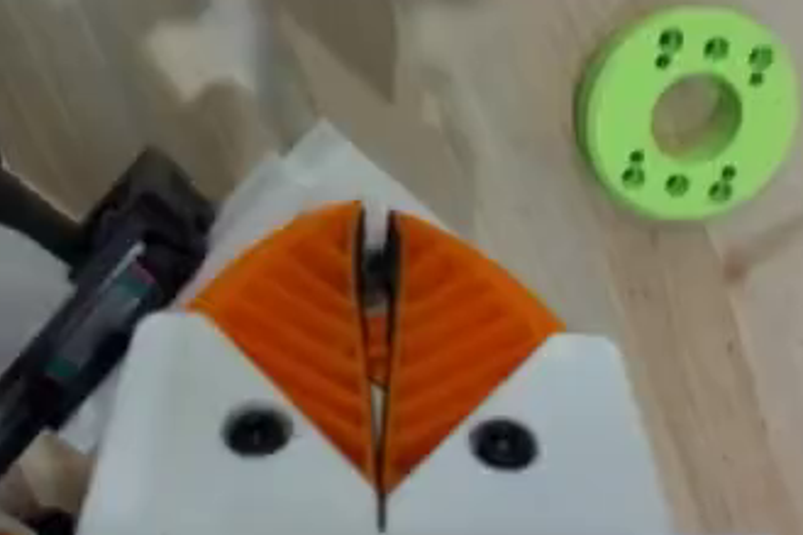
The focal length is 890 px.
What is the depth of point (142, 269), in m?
0.174
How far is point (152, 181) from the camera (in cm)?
18.5
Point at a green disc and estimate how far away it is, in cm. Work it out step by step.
Pixel: (701, 42)
Endpoints: (579, 112), (796, 112)
Apparent size = 796 - 579 = 217 px
Real size ≈ 8.9 cm
Distance = focal length × real size / apparent size = 890 × 8.9 / 217 = 36.5 cm
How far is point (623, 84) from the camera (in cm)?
35.5
